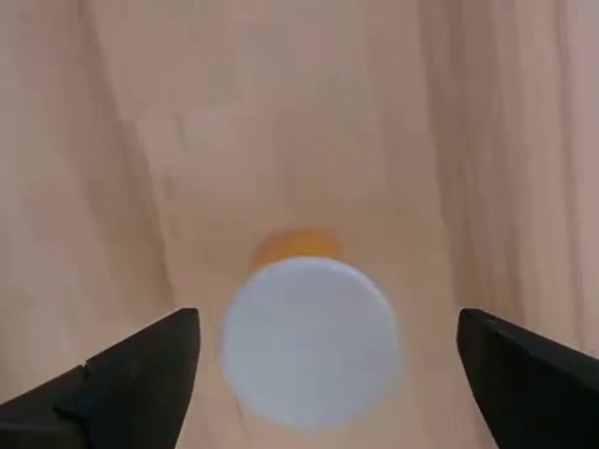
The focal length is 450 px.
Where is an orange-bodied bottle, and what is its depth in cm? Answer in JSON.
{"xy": [309, 336], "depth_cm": 10.9}
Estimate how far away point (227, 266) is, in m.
0.174
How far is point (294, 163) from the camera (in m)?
0.166
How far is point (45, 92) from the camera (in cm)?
15.9
